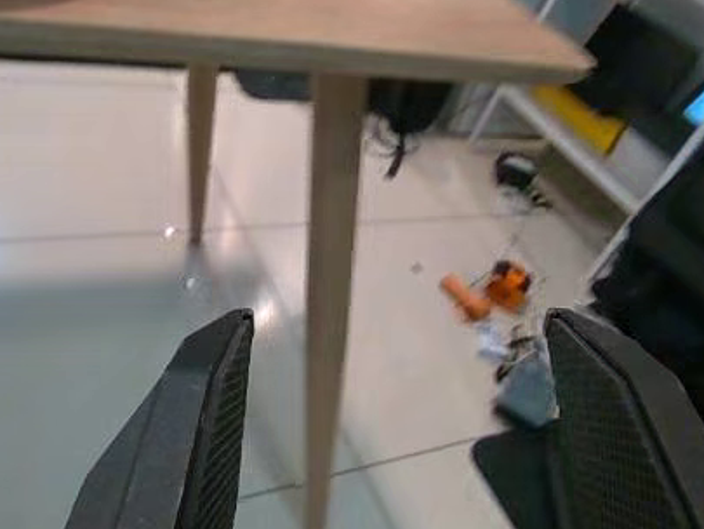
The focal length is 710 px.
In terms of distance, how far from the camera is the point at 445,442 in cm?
108.9

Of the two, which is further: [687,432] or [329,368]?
[329,368]

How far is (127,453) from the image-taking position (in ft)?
0.256

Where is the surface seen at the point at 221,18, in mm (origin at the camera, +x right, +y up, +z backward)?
(-69, 131, -368)

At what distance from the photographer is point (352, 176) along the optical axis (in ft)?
1.936

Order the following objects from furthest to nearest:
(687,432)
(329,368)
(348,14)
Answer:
(329,368) > (348,14) > (687,432)

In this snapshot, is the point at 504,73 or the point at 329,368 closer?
the point at 504,73

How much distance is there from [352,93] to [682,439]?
0.487 m

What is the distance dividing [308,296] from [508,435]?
1.931ft

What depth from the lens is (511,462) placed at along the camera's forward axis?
1.098m

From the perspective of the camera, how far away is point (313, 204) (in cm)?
61.9

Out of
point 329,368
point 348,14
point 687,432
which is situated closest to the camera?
point 687,432

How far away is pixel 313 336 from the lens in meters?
0.701

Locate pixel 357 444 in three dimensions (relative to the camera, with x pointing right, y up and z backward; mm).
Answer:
(7, -259, -1037)

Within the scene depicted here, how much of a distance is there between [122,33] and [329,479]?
63.2 cm

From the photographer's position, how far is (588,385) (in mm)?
95

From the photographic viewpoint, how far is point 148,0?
1.167ft

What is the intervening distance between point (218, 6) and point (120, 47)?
69mm

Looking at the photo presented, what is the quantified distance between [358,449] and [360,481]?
0.167ft

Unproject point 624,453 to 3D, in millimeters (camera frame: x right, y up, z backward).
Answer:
(31, -22, -83)

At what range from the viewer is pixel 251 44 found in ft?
1.185

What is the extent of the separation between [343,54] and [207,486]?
34.2 cm
